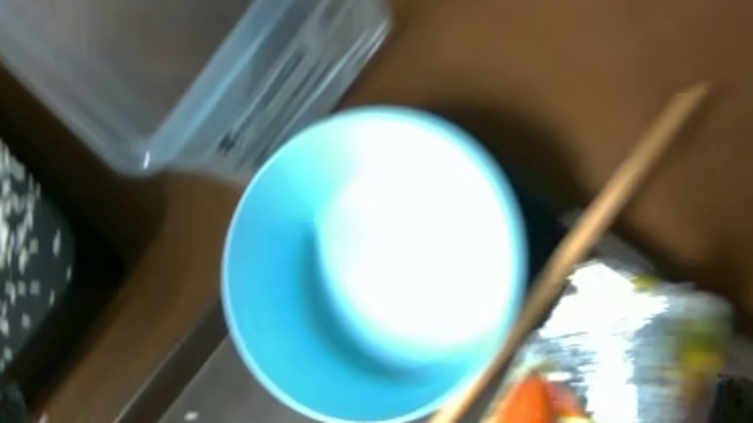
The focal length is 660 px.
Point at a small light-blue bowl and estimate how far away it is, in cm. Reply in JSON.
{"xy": [375, 239], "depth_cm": 29.8}
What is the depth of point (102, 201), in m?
0.362
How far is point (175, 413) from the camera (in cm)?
31.7
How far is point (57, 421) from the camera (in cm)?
34.4
